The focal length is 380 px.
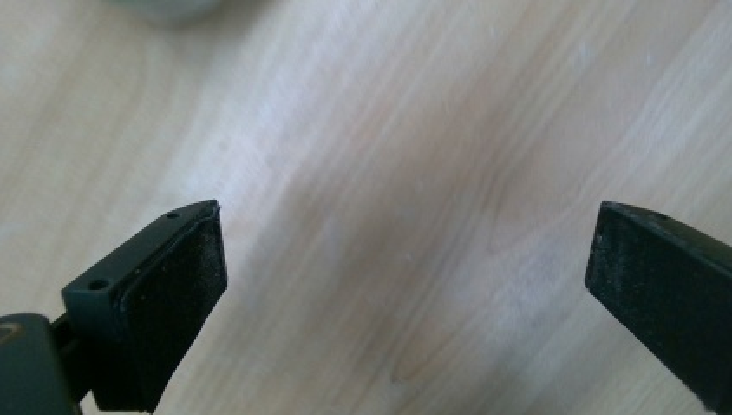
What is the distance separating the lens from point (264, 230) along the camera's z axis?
5.09 inches

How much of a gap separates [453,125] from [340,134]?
0.120ft

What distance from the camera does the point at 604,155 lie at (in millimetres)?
122

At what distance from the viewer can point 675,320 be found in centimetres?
7.0

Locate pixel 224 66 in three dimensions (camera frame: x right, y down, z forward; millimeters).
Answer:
(-46, -45, 121)

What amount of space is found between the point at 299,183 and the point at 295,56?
0.04 metres

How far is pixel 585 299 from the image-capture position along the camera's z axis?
0.426 feet

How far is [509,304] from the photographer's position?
131 millimetres

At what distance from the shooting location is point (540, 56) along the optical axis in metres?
0.12

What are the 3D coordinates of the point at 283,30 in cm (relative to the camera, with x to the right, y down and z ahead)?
(-2.6, -5.6, 11.8)

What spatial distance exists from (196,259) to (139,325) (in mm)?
21

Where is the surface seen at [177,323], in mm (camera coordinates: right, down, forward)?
(-37, 23, 73)

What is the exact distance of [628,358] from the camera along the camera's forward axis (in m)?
0.13

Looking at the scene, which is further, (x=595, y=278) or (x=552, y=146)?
(x=552, y=146)

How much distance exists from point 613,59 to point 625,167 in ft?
0.11

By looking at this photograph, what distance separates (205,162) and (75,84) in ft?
0.16

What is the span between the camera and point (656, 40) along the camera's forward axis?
115 millimetres

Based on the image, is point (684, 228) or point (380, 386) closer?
point (684, 228)

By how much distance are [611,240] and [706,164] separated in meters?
0.07

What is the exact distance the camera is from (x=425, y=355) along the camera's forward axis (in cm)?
13.5
